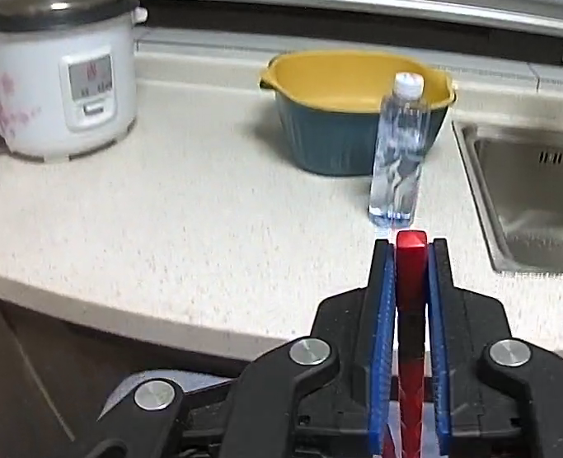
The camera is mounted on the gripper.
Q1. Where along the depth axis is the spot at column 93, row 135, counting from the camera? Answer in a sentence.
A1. The distance between the lens and the spot at column 93, row 135 is 68.6cm.

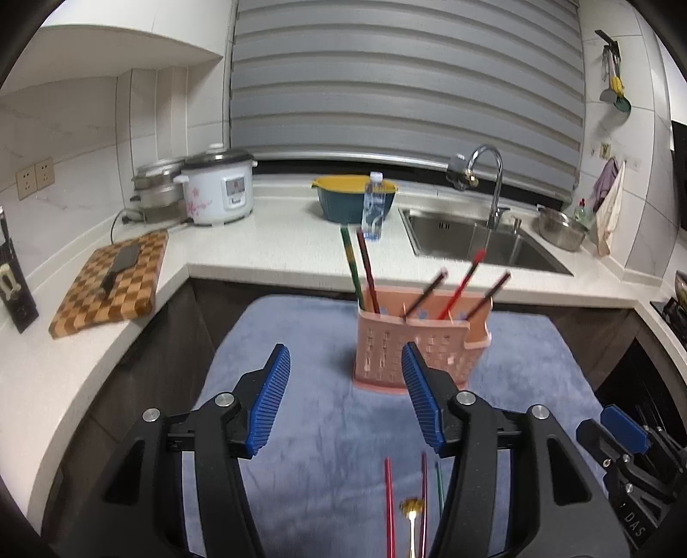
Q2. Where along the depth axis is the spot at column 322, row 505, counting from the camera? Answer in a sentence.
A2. The distance between the lens and the spot at column 322, row 505 is 21.2cm.

